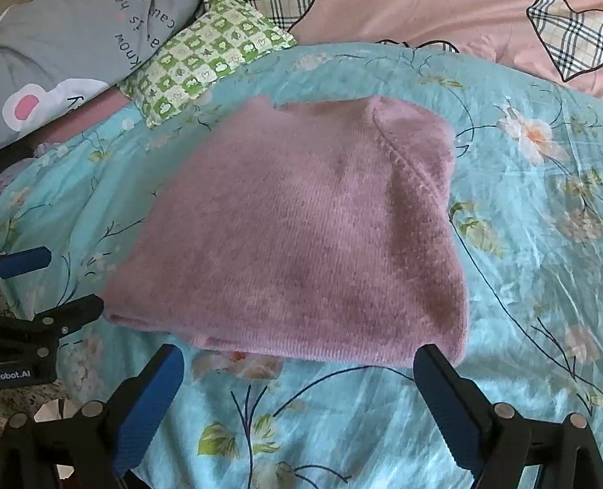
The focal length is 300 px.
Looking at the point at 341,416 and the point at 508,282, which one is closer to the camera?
the point at 341,416

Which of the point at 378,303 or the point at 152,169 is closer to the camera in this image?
the point at 378,303

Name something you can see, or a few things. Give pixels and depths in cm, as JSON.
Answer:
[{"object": "garment", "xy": [301, 234], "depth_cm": 15.6}]

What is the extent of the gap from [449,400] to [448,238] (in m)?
0.088

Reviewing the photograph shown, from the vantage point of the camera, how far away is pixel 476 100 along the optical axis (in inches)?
12.71

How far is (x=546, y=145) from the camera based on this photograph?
272 millimetres

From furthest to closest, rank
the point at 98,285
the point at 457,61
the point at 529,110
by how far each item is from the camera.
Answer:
the point at 457,61 → the point at 529,110 → the point at 98,285

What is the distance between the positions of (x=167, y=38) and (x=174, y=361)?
679 mm

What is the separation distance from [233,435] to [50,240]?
344mm

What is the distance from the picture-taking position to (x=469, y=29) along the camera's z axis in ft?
1.144

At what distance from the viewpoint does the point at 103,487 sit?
3.5 centimetres

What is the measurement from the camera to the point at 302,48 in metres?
0.507

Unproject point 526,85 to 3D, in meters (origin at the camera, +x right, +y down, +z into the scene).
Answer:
(0.340, -0.249, 0.317)

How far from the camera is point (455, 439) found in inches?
2.63

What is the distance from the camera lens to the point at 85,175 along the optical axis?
410mm

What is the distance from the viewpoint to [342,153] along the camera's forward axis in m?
0.190

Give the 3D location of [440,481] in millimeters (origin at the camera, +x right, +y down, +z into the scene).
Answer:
(71, 118, 105)

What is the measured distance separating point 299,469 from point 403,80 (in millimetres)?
457
